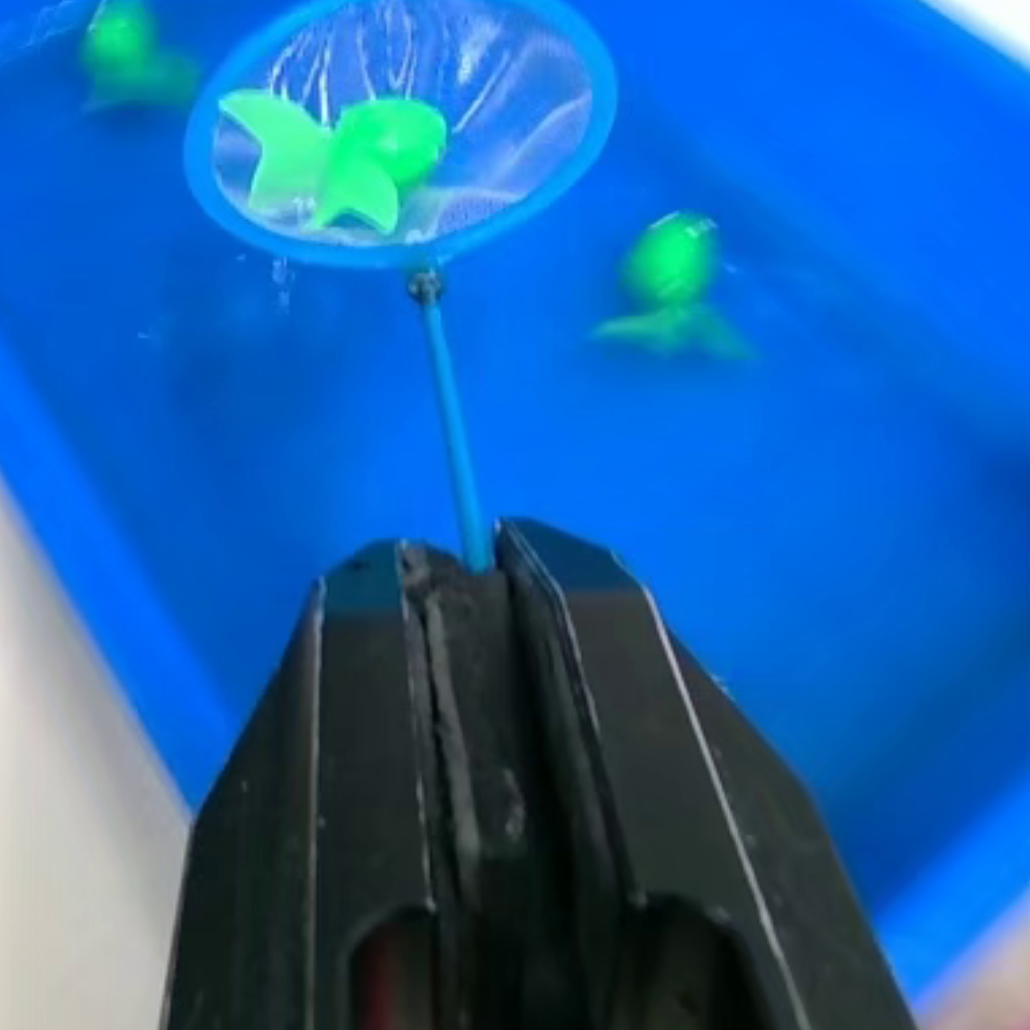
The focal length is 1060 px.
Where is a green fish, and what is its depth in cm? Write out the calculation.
Position in the image: (671, 266)
Edges: (671, 353), (677, 212)
Size in the image = sqrt((677 - 671)^2 + (353 - 212)^2) = 141 px
Real size ≈ 3.1 cm
Distance from the camera = focal length * real size / size in the image = 1060 * 3.1 / 141 = 23.3 cm
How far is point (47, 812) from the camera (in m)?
0.208
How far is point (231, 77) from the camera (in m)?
0.192
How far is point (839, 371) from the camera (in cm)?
22.7
